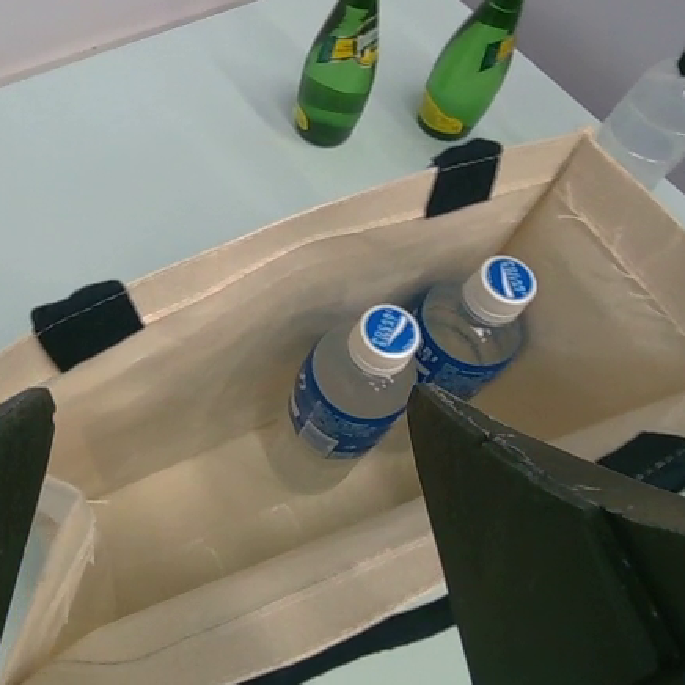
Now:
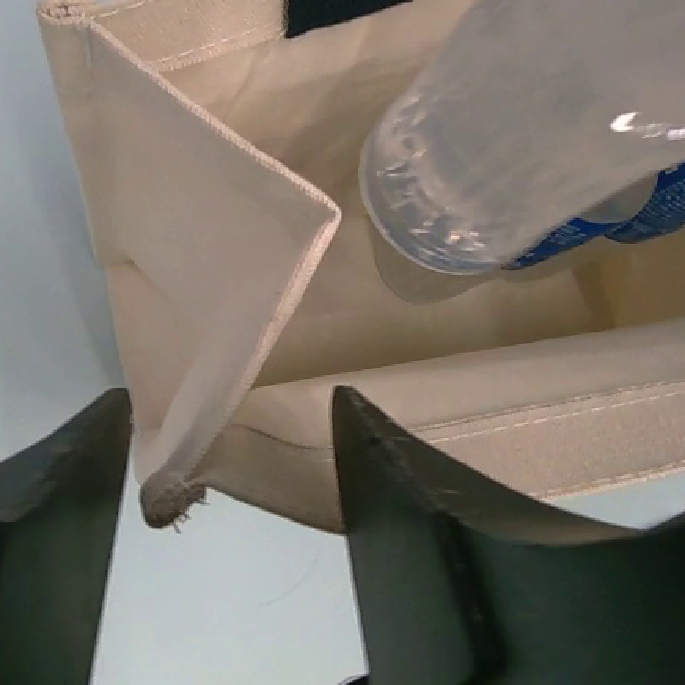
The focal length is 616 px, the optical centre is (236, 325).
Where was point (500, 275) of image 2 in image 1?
[379, 451]
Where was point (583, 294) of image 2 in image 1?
hidden
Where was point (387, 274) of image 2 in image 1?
[278, 474]
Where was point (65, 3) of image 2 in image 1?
out of view
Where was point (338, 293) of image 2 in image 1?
[240, 500]
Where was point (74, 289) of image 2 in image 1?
hidden
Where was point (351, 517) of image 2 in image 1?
on the gripper
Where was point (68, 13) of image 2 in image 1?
out of view
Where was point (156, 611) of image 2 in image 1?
out of view
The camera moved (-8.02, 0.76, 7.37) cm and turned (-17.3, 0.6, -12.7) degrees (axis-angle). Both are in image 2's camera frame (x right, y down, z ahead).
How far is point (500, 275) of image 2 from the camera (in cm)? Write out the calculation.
Same point in image 1: (379, 451)
Lens distortion: small
Without the rotation = (379, 451) rotated by (17.3, -0.6, 12.7) degrees = (359, 291)
Shift in x = 359 - 500 = -141 px
Pixels from centre = 359 - 236 = 123 px
Depth = (focal length · move right - pixels from centre · move ahead) / shift = (616 · (-8.02) - 123 · 7.37) / (-141) = (-4940.32 - 906.51) / (-141) = -5846.83 / (-141) = 41.5 cm
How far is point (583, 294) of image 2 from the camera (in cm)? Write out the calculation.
Same point in image 1: hidden, so can't triangulate
Depth by eye ≈ 42.2 cm
